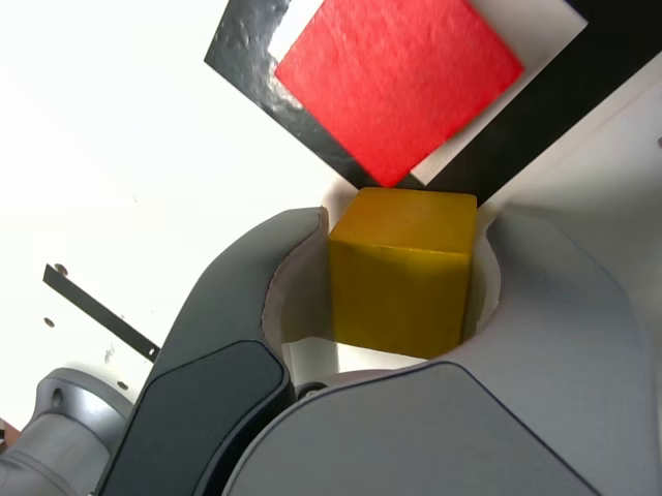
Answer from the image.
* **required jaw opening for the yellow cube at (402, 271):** 4 cm
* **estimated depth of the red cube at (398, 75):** 9 cm
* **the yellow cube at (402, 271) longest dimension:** 5 cm
